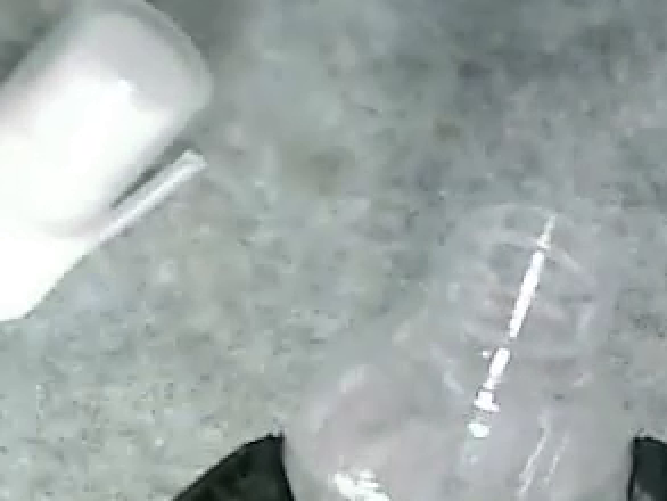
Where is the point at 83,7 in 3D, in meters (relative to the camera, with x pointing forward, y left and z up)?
(0.130, 0.029, 0.029)

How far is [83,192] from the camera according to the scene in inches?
5.22

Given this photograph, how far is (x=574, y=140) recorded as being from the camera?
0.452ft

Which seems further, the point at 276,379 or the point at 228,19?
the point at 276,379

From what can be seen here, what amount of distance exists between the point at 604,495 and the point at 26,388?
0.098 m

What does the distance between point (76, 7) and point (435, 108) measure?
4.5 centimetres

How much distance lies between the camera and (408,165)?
0.143 meters

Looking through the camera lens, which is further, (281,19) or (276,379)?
(276,379)

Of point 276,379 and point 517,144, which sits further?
point 276,379

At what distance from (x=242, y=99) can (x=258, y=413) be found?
2.25 inches

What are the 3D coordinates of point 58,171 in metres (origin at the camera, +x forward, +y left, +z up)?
(0.131, 0.033, 0.009)

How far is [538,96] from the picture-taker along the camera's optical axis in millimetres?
135

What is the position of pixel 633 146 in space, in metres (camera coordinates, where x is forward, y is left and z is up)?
(0.137, -0.041, 0.014)

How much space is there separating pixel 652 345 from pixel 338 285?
5.0 cm

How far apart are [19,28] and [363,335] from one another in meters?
0.063

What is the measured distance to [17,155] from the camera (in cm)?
13.0

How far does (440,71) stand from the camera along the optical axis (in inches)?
5.31

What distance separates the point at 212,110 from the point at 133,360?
1.90 inches

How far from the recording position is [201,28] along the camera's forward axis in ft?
0.449

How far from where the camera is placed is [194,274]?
15.9 cm

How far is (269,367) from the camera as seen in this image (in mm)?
168
